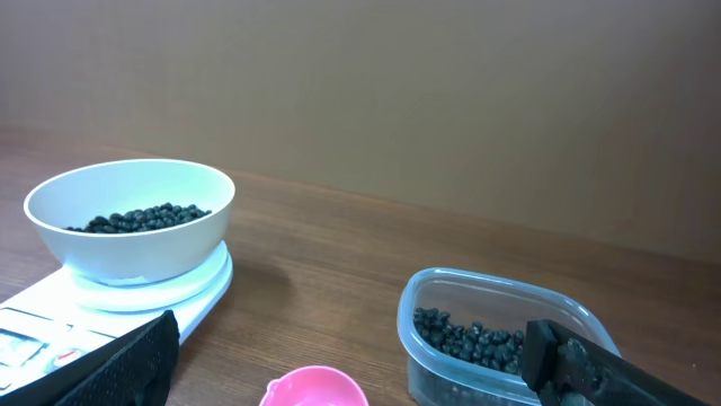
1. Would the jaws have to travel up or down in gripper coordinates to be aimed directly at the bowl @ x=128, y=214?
Down
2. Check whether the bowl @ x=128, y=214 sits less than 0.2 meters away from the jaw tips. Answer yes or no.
No
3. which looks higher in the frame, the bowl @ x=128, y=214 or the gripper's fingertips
The bowl @ x=128, y=214
